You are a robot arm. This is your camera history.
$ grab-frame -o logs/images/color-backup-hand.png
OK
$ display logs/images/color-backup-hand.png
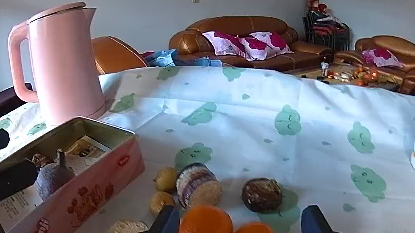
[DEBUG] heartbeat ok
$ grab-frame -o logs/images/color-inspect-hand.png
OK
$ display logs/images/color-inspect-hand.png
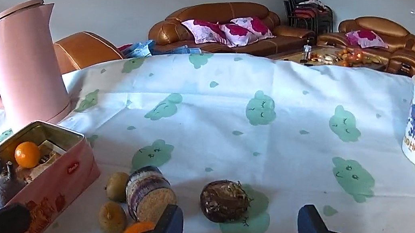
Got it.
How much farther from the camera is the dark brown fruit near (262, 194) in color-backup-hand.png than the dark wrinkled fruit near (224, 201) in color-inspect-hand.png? 0.037 m
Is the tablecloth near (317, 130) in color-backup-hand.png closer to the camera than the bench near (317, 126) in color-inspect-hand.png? nope
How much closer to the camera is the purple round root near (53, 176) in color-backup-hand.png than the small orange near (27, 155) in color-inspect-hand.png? 0.032 m
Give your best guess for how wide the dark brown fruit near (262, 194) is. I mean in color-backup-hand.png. 0.040 m
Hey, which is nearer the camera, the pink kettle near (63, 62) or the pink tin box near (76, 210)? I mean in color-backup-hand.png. the pink tin box
